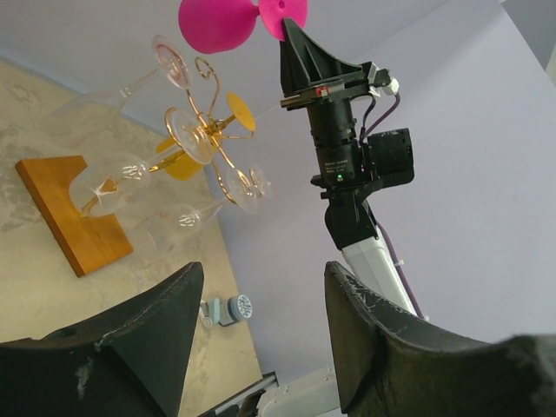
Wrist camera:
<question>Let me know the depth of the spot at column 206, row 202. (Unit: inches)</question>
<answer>Roughly 40.0in from the viewpoint.</answer>
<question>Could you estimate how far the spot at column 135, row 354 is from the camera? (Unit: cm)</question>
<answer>Looks like 7.7cm.</answer>
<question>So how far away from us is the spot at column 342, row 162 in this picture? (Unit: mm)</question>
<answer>That's 434mm.</answer>
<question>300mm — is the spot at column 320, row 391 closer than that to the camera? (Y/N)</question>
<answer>N</answer>
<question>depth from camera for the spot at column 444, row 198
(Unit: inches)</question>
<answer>Somewhere near 32.8in.</answer>
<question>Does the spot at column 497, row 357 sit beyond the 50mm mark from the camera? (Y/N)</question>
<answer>N</answer>
